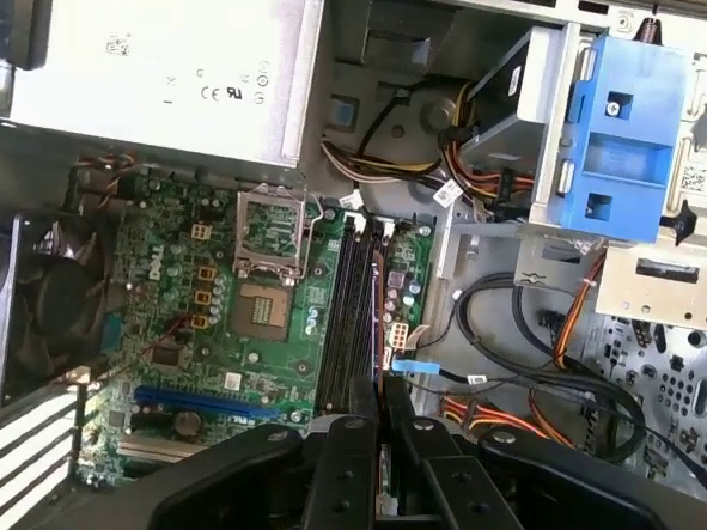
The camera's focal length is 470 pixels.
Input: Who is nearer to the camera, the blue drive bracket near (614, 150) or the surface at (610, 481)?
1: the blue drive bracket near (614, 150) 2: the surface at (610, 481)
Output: 2
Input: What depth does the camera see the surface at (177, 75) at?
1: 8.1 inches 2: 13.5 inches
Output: 1
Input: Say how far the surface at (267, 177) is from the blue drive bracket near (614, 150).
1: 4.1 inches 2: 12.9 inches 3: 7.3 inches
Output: 3
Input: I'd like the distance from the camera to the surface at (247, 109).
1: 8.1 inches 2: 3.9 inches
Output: 1
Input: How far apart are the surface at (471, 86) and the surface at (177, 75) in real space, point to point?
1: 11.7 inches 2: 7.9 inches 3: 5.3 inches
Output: 2
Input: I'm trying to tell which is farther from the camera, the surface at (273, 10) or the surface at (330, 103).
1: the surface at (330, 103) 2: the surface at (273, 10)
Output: 1
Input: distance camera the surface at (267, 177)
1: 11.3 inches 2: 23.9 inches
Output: 1
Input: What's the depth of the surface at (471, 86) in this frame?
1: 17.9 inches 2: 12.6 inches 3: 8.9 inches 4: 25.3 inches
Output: 2
